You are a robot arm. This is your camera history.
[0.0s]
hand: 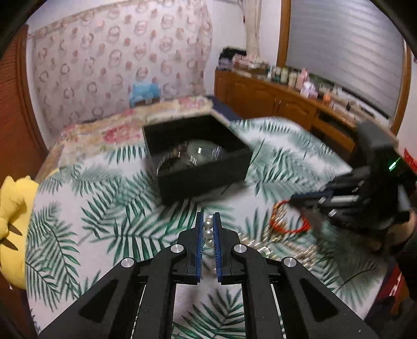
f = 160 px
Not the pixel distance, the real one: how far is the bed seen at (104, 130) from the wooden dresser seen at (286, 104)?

about 150.6 cm

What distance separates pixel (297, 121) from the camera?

about 116.8 cm

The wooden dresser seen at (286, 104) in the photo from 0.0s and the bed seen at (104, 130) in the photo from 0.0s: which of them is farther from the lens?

the wooden dresser

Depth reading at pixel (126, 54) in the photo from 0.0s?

about 125.2 cm

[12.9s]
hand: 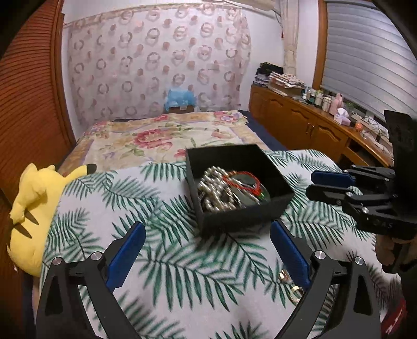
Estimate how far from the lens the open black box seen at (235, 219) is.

about 18.6 cm

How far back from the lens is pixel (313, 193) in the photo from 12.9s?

about 14.6 cm

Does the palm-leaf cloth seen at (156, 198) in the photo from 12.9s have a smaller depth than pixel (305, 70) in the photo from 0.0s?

yes

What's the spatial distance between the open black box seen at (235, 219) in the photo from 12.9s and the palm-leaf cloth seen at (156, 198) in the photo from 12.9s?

about 13.1 cm

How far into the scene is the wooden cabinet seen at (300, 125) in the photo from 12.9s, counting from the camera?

about 132.4 cm

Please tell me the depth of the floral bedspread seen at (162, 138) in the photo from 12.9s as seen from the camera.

about 100.3 cm

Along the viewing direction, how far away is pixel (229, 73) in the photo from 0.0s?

about 169.4 cm

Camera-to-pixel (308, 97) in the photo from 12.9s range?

about 139.2 cm

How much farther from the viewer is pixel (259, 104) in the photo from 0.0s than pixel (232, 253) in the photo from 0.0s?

about 141.2 cm

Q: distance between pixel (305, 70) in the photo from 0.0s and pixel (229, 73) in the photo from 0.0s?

about 95.6 cm

